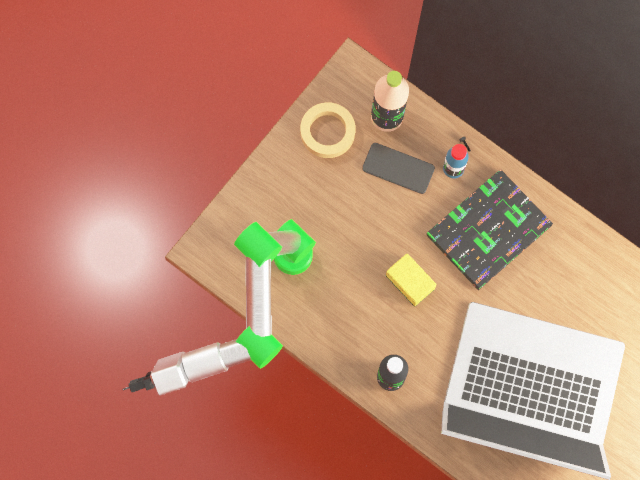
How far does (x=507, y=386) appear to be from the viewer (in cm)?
328.5

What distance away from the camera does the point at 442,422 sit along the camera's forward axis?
123.37 inches

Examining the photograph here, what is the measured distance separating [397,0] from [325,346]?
1537 millimetres

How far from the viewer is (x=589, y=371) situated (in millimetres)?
3299

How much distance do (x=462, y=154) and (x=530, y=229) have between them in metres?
0.215

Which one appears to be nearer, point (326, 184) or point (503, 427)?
point (503, 427)

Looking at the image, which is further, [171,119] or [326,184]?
[171,119]

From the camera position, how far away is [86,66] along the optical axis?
4.476 metres

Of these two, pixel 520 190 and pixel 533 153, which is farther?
pixel 533 153

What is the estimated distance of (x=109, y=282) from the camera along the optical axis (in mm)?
4310

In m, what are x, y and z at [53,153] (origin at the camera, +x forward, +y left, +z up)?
(4.404, 0.715, 0.232)

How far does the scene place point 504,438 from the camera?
312.7cm

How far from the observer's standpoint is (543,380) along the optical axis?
3.291 meters

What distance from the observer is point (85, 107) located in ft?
14.577

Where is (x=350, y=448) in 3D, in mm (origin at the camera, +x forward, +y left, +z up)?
(4205, -78, -534)

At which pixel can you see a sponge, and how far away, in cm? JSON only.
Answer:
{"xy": [410, 280], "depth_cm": 331.5}

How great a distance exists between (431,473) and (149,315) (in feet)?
2.748

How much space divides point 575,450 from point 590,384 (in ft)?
0.575
